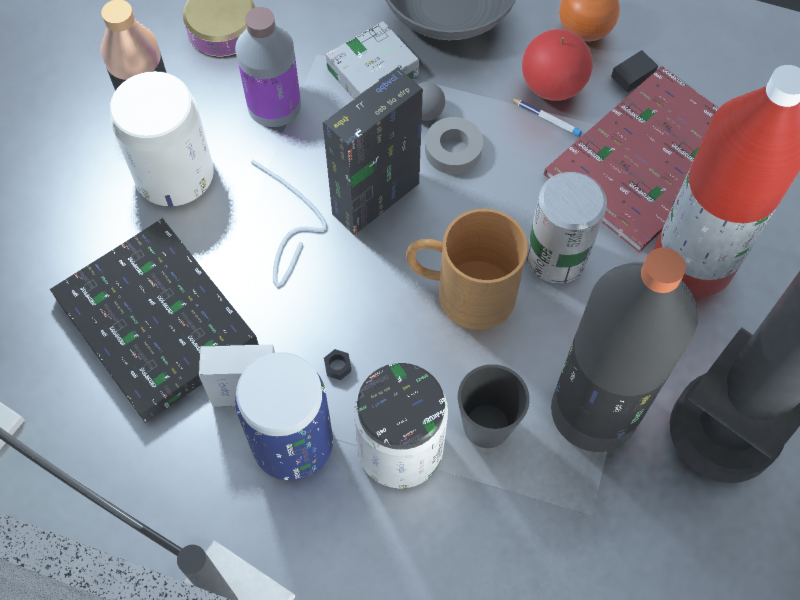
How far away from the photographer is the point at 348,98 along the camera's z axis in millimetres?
1238

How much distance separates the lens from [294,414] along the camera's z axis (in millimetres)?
918

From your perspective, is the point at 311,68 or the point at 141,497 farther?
the point at 311,68

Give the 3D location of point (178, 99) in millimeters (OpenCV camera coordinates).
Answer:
(-222, -201, 1075)

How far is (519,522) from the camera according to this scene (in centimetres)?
102.3

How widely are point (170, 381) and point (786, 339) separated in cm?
59.3

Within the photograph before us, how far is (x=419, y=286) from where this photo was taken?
3.713ft

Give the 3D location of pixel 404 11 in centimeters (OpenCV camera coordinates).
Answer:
(0.5, -34.5, 127.9)

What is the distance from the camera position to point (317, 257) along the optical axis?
1147 millimetres

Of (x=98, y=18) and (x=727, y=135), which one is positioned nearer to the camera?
(x=727, y=135)

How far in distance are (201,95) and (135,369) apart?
0.355 metres

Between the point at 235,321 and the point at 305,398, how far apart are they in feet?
0.635

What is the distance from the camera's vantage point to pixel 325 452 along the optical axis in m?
1.018

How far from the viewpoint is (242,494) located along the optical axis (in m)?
1.034

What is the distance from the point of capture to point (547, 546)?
101.3 centimetres

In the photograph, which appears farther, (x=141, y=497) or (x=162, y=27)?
(x=162, y=27)

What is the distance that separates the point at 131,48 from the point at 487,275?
1.425 ft
